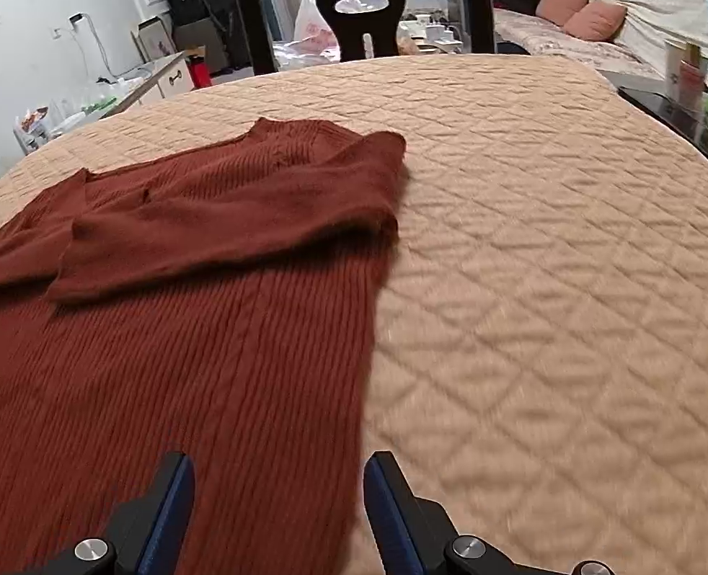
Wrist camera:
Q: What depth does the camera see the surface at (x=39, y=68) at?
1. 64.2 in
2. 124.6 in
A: 1.
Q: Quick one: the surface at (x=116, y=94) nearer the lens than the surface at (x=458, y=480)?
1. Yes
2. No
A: 2.
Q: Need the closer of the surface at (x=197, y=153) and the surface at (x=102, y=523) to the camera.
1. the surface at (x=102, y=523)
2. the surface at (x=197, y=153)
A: 1.
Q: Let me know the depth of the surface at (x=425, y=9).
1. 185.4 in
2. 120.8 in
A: 2.
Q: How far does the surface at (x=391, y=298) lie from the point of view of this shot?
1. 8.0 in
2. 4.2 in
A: 1.
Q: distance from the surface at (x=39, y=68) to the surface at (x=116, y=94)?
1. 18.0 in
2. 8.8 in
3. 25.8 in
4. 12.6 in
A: 1.
